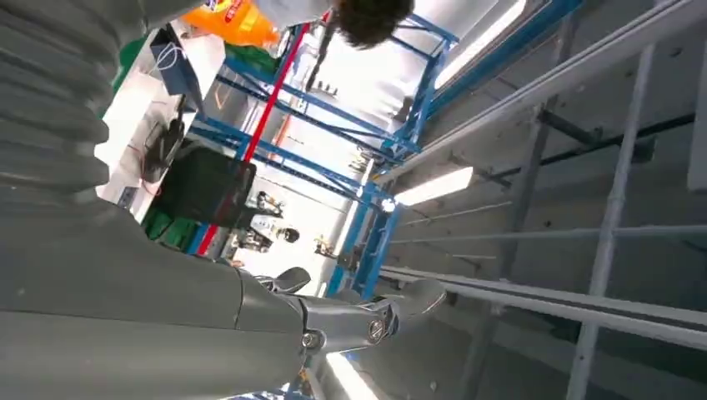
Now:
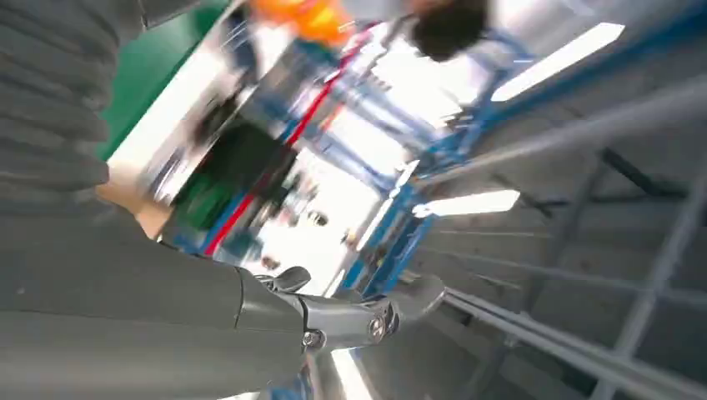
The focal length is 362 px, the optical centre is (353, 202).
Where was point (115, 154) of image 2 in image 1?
hidden
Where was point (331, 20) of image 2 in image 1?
[259, 20]
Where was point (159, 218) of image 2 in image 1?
hidden
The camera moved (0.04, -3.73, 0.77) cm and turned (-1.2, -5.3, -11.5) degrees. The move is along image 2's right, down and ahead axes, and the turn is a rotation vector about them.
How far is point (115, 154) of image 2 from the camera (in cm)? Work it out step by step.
Match in image 1: hidden, so can't triangulate
Estimated depth ≈ 75.3 cm
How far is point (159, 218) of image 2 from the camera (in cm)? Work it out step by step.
Match in image 1: hidden, so can't triangulate
Estimated depth ≈ 81.5 cm
